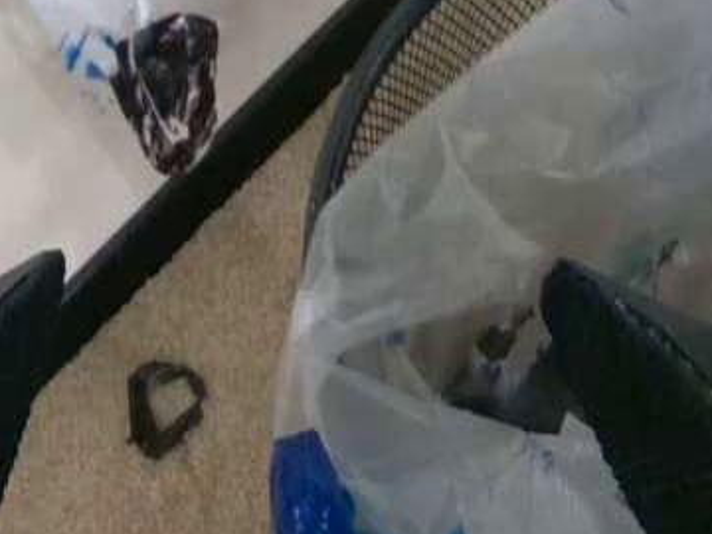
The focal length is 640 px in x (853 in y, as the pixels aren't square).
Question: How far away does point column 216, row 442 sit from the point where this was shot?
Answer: about 45.7 cm

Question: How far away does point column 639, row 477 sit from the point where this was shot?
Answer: about 10.7 cm

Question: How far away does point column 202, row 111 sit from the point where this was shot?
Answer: about 34.8 cm

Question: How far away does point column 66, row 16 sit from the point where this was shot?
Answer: about 29.0 cm

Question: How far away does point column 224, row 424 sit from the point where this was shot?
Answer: about 46.3 cm

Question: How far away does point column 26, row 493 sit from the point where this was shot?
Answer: about 45.7 cm

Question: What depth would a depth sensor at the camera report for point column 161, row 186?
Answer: about 50.4 cm

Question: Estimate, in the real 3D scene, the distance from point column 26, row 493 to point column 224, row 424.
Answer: about 16.1 cm

